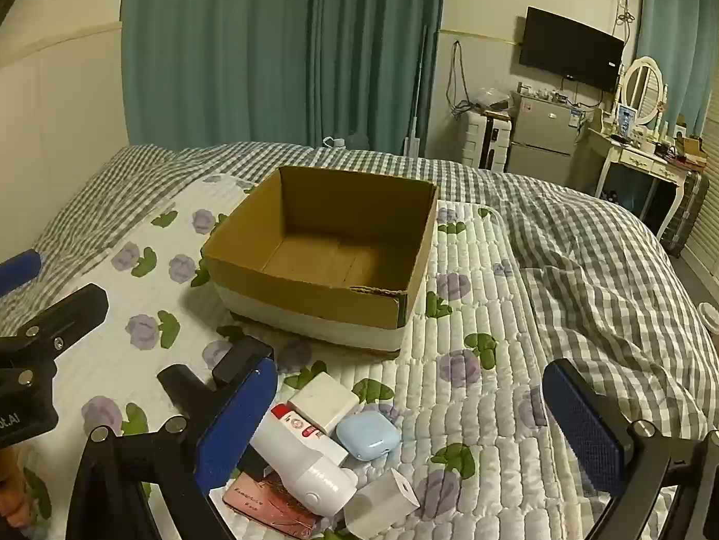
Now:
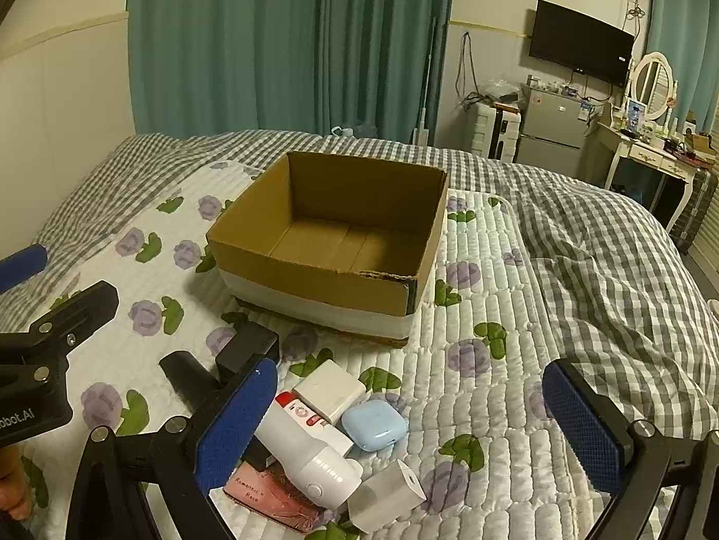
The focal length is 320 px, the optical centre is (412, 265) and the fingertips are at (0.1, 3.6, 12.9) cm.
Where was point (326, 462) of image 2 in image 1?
[322, 472]
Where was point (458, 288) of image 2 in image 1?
[449, 300]
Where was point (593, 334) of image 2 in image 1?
[581, 342]
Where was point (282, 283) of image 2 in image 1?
[275, 298]
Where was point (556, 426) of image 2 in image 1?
[544, 433]
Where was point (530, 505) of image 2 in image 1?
[520, 510]
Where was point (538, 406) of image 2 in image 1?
[527, 415]
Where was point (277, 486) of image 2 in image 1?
[275, 496]
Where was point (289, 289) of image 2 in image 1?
[283, 304]
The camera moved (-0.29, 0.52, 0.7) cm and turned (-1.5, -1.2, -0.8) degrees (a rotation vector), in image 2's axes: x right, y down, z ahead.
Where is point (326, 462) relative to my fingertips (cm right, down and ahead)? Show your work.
Same point in image 1: (322, 472)
Lens distortion: too large to triangulate
Depth by eye ≈ 17.5 cm
Right of the camera ≈ -5.6 cm
Down from the camera ≈ 12.9 cm
Offset = (right, down, depth) − fingertips = (-5.6, 12.9, 17.5) − (0.1, 3.6, 12.9) = (-5.7, 9.3, 4.6) cm
Is that point where the fingertips would close? no
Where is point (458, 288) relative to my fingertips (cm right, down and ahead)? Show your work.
Same point in image 1: (449, 300)
Lens distortion: small
Without the rotation = (449, 300) rotated by (1.5, 1.2, 0.8) degrees = (455, 292)
Disparity in y = 292 − 288 = 4 px, too small to triangulate
Depth by eye ≈ 37.6 cm
Right of the camera = (x − centre x) × depth / focal length = (458 − 412) × 37.6 / 320 = 5.4 cm
Down from the camera = (y − centre y) × depth / focal length = (288 − 265) × 37.6 / 320 = 2.7 cm
Offset = (right, down, depth) − fingertips = (5.4, 2.7, 37.6) − (0.1, 3.6, 12.9) = (5.3, -0.9, 24.7) cm
Is that point where the fingertips would close? no
